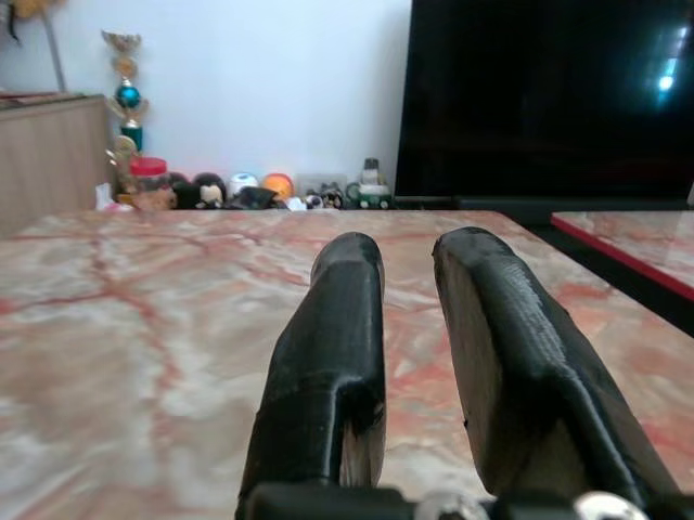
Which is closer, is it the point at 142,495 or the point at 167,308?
the point at 142,495

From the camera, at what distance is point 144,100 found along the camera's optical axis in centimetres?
130.3

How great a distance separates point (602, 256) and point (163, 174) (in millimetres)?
1101

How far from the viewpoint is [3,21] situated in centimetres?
117.0

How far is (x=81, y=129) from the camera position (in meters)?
1.11

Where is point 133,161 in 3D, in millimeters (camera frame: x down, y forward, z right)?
(-275, 1203, -592)

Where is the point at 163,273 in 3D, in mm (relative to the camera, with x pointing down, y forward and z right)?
(17, 587, -248)

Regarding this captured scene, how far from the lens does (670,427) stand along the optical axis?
0.36 metres

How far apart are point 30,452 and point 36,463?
0.041 feet

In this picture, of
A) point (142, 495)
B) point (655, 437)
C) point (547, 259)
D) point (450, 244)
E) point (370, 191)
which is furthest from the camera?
point (370, 191)

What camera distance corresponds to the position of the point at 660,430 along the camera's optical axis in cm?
35.9

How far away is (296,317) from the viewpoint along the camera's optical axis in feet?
0.24

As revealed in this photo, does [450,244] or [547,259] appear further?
[547,259]

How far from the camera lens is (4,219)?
2.712ft

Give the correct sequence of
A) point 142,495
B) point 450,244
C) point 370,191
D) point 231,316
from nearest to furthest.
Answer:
point 450,244, point 142,495, point 231,316, point 370,191

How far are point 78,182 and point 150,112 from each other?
1.181ft

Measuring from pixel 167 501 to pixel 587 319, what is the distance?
0.48m

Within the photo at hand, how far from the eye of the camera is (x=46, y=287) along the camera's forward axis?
21.14 inches

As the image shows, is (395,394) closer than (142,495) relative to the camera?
No

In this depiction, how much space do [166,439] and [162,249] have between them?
399mm

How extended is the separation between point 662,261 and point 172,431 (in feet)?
2.47

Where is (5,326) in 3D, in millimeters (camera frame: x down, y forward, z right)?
(68, 457, -359)

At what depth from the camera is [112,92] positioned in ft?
4.21
